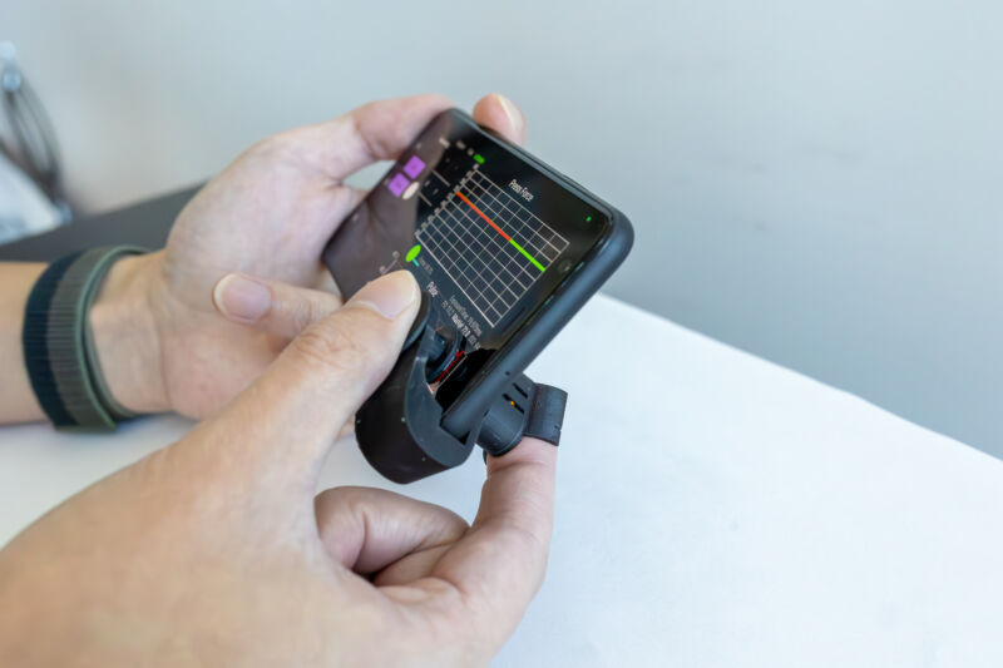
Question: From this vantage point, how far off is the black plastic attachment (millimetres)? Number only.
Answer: 189

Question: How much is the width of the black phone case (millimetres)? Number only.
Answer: 74

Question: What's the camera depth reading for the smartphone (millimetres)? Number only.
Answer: 230

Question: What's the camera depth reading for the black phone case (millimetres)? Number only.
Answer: 204

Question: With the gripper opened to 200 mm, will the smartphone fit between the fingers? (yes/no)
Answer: Yes

